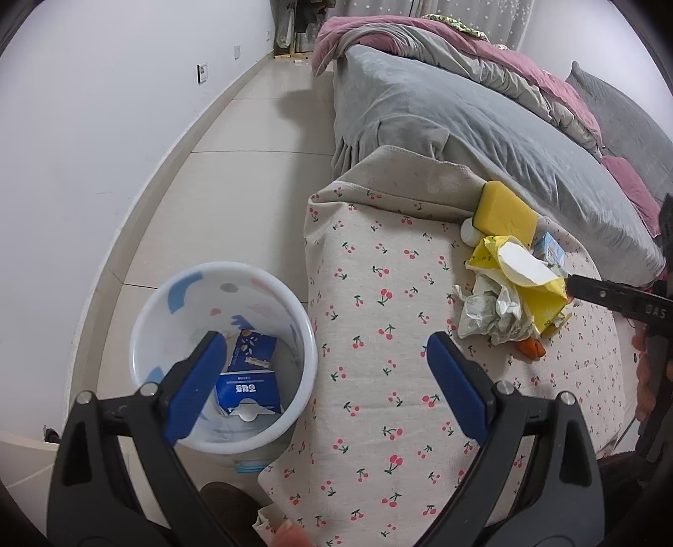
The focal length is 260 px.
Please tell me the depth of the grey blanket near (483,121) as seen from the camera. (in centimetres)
Roughly 25.6 centimetres
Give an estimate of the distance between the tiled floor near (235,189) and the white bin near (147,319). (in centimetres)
Roughly 61.6 centimetres
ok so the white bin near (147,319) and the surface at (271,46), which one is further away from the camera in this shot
The surface at (271,46)
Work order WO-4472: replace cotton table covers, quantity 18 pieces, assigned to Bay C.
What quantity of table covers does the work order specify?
18 pieces
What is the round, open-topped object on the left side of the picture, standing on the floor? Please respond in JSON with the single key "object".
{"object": "white bin"}
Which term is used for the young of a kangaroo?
A joey
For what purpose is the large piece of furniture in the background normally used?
It is normally used for sleeping and resting.
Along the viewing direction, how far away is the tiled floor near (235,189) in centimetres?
Roughly 74.9 centimetres
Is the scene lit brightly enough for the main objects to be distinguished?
Yes, the scene is lit well enough for the main objects to be distinguished clearly.
